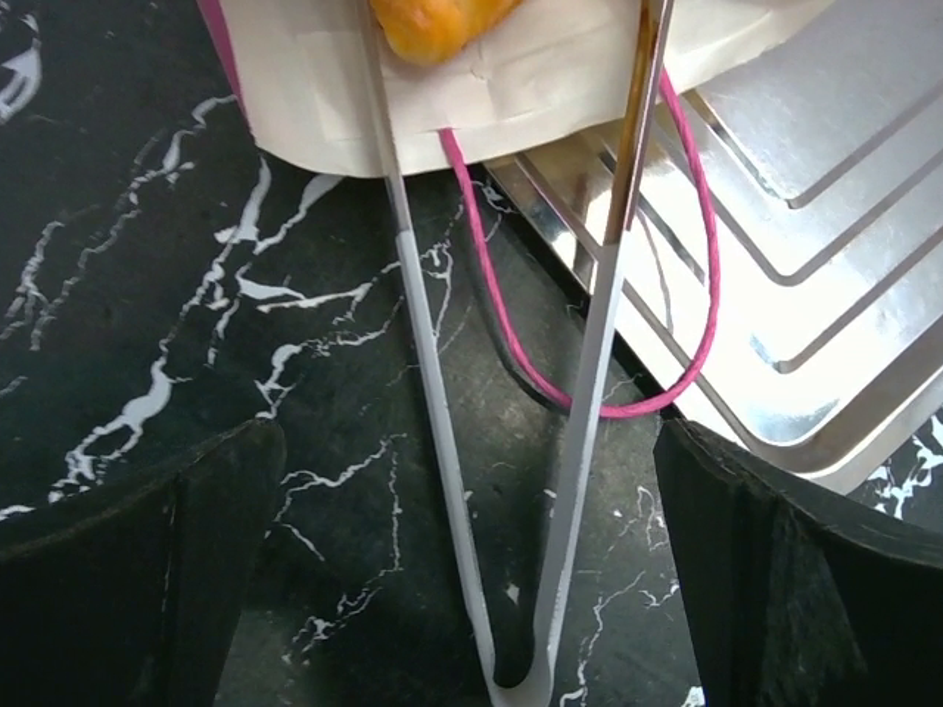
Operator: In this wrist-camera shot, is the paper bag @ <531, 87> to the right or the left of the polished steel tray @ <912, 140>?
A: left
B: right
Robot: A: left
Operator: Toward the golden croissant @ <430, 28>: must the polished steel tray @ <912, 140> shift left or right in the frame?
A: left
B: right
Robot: A: left
